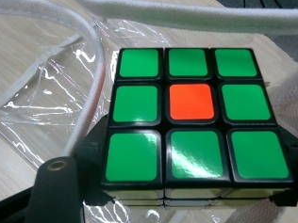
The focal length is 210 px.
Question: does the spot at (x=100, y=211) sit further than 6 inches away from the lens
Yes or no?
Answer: yes

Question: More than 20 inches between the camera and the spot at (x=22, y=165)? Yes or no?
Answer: no

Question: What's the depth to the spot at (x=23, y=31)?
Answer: 11.4 inches

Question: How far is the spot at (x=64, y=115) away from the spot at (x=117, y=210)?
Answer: 5.0 inches

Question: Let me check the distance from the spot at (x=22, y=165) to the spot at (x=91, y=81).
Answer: 4.9 inches

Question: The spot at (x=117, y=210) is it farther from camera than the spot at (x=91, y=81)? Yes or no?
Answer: no

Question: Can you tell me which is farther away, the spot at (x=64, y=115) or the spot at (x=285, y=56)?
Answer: the spot at (x=285, y=56)

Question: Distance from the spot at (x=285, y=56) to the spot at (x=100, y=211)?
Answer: 13.1 inches

